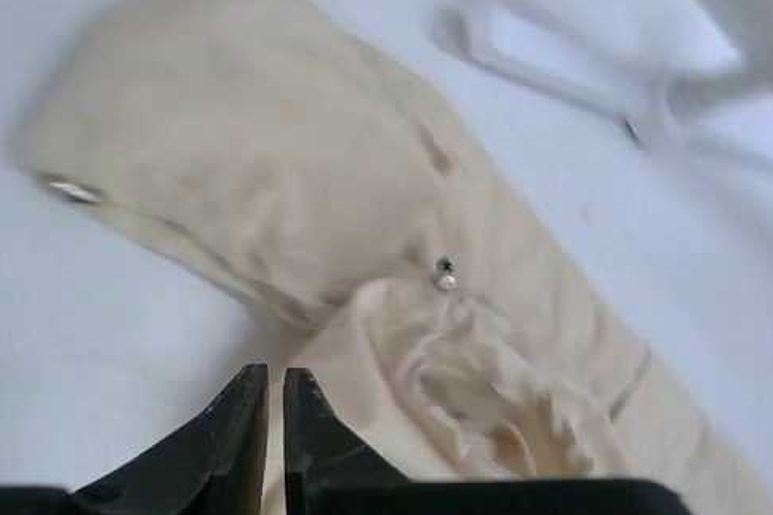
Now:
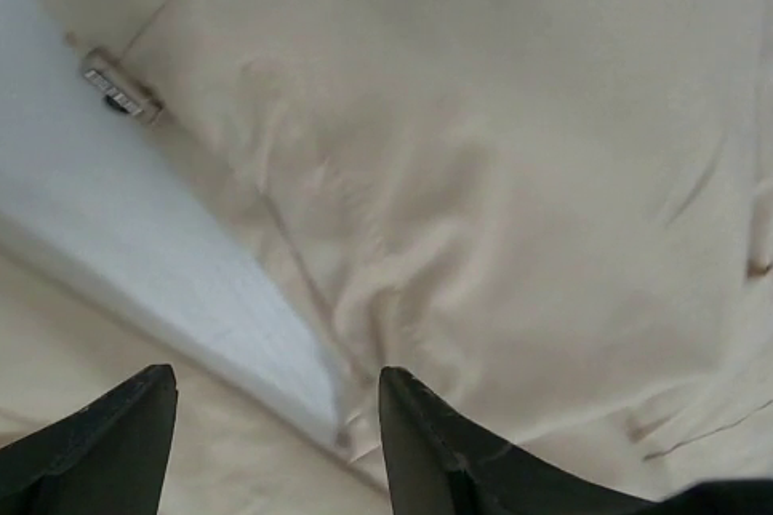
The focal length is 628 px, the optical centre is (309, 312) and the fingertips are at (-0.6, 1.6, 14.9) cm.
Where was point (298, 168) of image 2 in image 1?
[180, 201]
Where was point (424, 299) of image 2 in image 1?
[276, 233]
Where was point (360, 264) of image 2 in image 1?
[233, 230]
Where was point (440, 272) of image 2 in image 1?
[277, 215]
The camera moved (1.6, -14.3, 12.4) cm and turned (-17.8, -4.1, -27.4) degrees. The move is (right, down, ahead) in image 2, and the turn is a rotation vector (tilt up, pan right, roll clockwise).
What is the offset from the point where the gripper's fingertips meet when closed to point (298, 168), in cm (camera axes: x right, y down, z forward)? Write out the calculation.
Same point in image 1: (180, 201)
Lens distortion: small
With the camera's turn undone = (180, 201) rotated by (17.8, 4.1, 27.4) degrees = (334, -54)
Parallax in y = -54 - 168 = -222 px
Pixels from centre = -54 - 312 = -366 px
Depth = (focal length * move down - pixels from centre * move ahead) / parallax = (628 * (-14.3) - (-366) * 12.4) / (-222) = (-8980.4 - (-4538.4)) / (-222) = -4442 / (-222) = 20.0 cm
Right of the camera = (x - centre x) * depth / focal length = (298 - 309) * 20.0 / 628 = -0.4 cm
Down from the camera = (y - centre y) * depth / focal length = (168 - 312) * 20.0 / 628 = -4.6 cm
From the fingertips = (right, down, depth) - fingertips = (-0.4, -4.6, 20.0) - (-0.6, 1.6, 14.9) = (0.2, -6.2, 5.1) cm
Between the fingers? no
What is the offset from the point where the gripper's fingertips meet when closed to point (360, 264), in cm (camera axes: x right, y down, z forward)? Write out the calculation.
Same point in image 1: (233, 230)
Lens distortion: small
With the camera's turn undone = (233, 230) rotated by (17.8, 4.1, 27.4) degrees = (371, 6)
Parallax in y = 6 - 264 = -258 px
Pixels from centre = 6 - 312 = -306 px
Depth = (focal length * move down - pixels from centre * move ahead) / parallax = (628 * (-14.3) - (-306) * 12.4) / (-258) = (-8980.4 - (-3794.4)) / (-258) = -5186 / (-258) = 20.1 cm
Right of the camera = (x - centre x) * depth / focal length = (360 - 309) * 20.1 / 628 = 1.6 cm
Down from the camera = (y - centre y) * depth / focal length = (264 - 312) * 20.1 / 628 = -1.5 cm
From the fingertips = (right, down, depth) - fingertips = (1.6, -1.5, 20.1) - (-0.6, 1.6, 14.9) = (2.2, -3.1, 5.2) cm
Between the fingers? no
